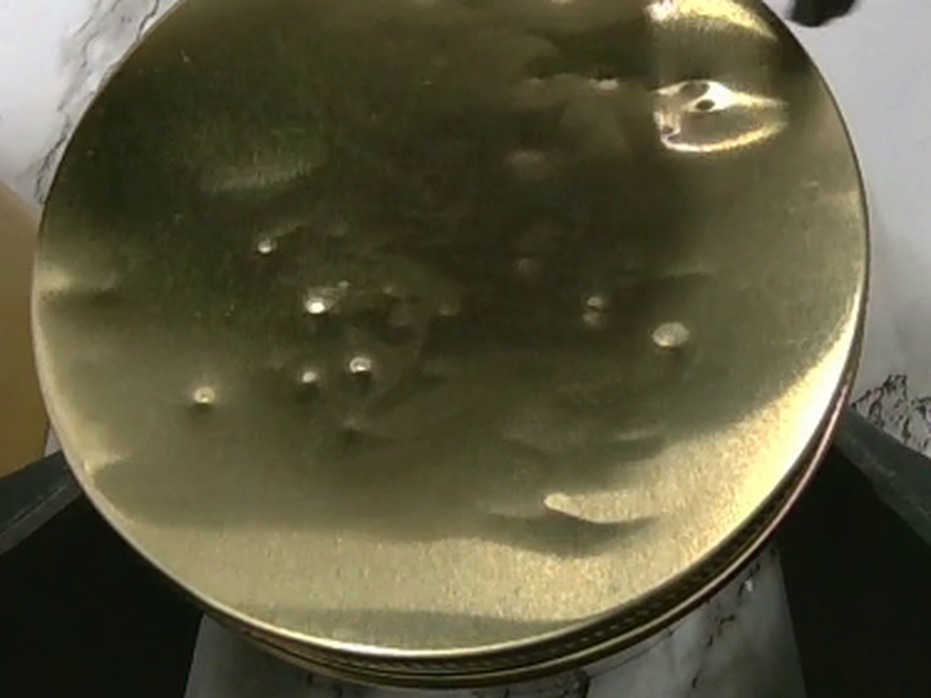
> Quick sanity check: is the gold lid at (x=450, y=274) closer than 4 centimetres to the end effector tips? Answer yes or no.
No
